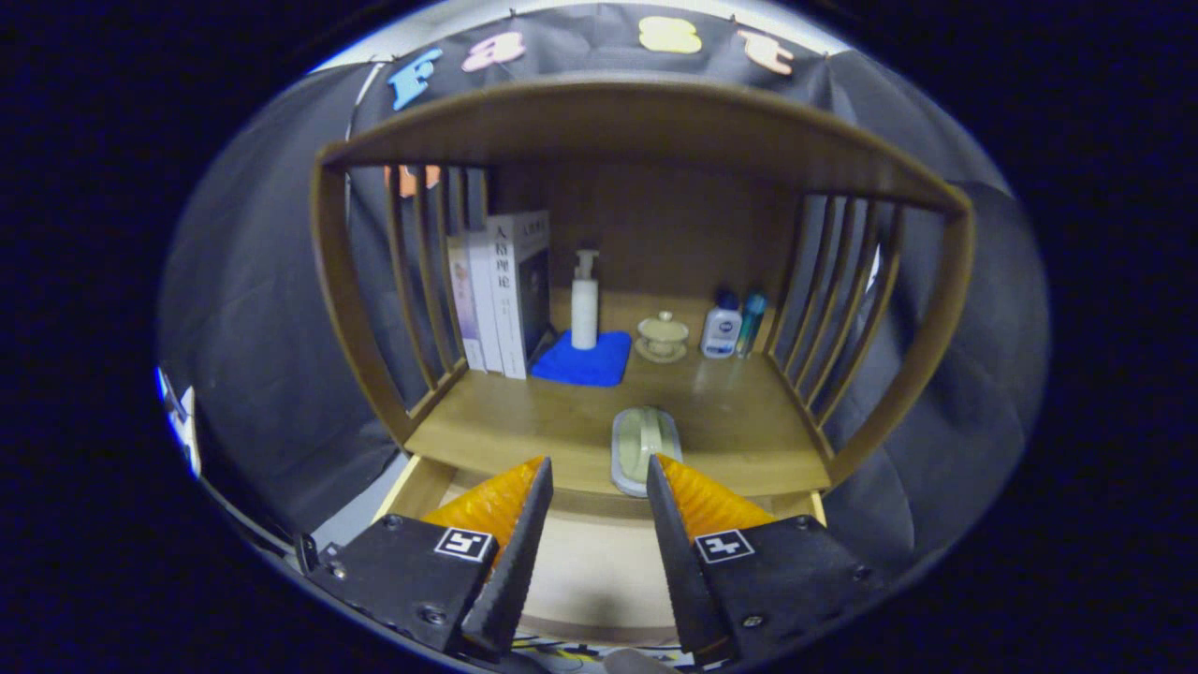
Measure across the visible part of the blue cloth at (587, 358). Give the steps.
Physical size ~ 14.0 cm
Opposite edges: (540, 357), (627, 360)
Size in the image = sqrt((627 - 540)**2 + (360 - 357)**2) = 87 px
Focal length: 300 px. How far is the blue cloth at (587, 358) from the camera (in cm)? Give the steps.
Depth = focal length * physical size / size in the image = 300 * 14.0 / 87 = 48.3 cm
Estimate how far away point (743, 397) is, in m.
0.415
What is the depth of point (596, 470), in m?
0.297
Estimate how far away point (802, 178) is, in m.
0.273
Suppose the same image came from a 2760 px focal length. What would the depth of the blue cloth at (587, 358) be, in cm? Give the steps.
Depth = focal length * physical size / size in the image = 2760 * 14.0 / 87 = 444.1 cm
